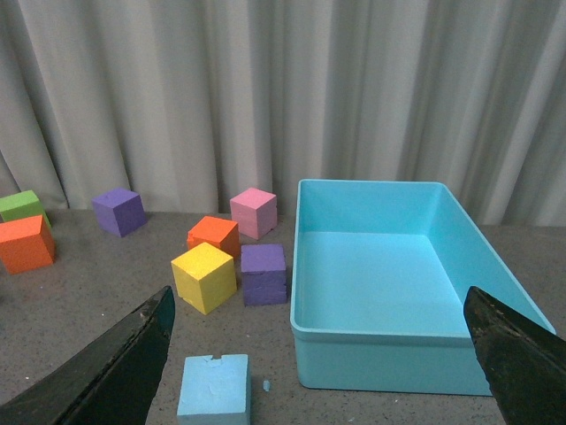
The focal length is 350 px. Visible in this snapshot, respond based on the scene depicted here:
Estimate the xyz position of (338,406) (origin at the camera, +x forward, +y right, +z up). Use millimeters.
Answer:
(355, 56, -192)

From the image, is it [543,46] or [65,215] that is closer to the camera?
[543,46]

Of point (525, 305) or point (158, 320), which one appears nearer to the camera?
point (158, 320)

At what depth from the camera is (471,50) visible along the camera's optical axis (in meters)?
0.573

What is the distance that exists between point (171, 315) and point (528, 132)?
2.328 feet

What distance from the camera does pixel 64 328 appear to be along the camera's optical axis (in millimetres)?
449

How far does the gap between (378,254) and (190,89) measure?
418 mm

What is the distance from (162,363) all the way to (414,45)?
59.3 centimetres

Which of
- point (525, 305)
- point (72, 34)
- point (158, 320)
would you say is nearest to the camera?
point (158, 320)

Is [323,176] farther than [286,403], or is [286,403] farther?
[323,176]

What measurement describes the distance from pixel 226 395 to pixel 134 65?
0.534 meters

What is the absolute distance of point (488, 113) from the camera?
62.7cm

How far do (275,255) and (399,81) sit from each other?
356 mm

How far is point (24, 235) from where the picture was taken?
20.69 inches

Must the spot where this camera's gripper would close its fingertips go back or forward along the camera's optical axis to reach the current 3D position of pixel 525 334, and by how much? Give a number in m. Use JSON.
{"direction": "back", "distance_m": 0.023}

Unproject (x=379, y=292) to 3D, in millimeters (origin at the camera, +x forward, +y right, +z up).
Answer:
(499, 137, -107)

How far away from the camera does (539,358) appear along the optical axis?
73mm

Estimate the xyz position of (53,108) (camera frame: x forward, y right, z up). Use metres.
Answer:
(0.591, -0.389, 0.184)

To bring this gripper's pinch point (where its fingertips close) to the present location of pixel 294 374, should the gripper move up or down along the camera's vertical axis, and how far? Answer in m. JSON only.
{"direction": "down", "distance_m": 0.151}

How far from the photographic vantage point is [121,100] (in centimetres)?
62.6

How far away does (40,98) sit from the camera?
623 mm

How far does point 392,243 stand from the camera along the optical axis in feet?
1.999

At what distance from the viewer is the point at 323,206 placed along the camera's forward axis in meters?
0.622

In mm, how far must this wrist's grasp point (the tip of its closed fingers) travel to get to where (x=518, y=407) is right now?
54

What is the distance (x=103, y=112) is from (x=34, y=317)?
351mm

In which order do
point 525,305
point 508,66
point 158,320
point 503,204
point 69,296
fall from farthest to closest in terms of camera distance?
point 503,204 → point 508,66 → point 69,296 → point 525,305 → point 158,320

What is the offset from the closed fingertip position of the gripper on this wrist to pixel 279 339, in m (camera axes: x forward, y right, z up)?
(0.328, -0.013, -0.127)
